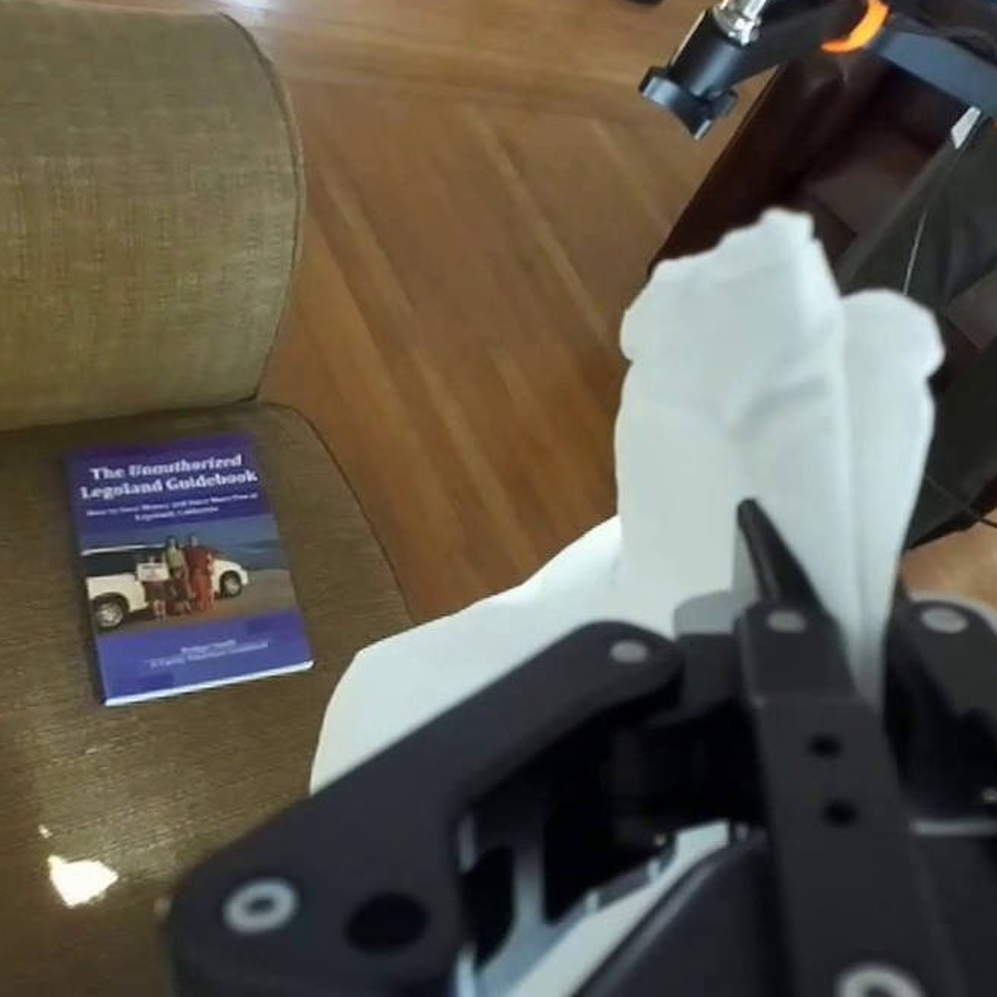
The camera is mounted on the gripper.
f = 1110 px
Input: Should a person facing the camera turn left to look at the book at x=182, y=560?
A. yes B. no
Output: B. no
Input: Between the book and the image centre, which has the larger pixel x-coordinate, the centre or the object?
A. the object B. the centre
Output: B. the centre
